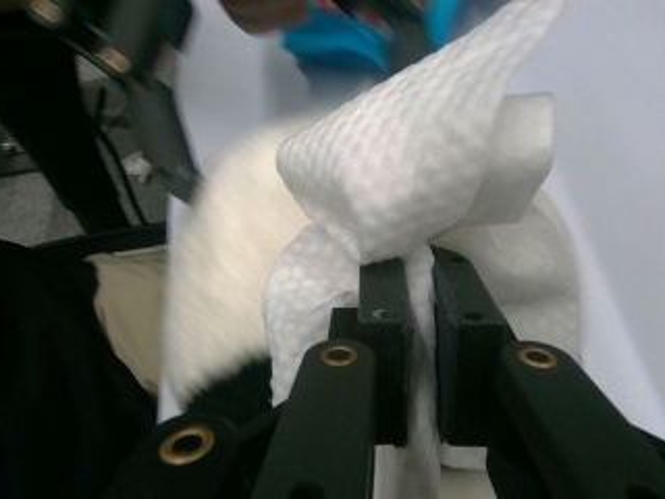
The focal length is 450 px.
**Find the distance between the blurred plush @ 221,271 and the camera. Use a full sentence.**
In camera coordinates, the blurred plush @ 221,271 has a depth of 14.9 centimeters.

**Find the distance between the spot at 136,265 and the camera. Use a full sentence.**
In camera coordinates, the spot at 136,265 has a depth of 39.3 centimeters.

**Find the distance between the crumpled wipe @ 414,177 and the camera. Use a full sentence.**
In camera coordinates, the crumpled wipe @ 414,177 has a depth of 8.2 centimeters.

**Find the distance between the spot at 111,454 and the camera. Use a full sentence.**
In camera coordinates, the spot at 111,454 has a depth of 31.9 centimeters.

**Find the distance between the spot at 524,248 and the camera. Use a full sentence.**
In camera coordinates, the spot at 524,248 has a depth of 10.9 centimeters.

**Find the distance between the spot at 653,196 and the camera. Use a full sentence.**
In camera coordinates, the spot at 653,196 has a depth of 25.5 centimeters.

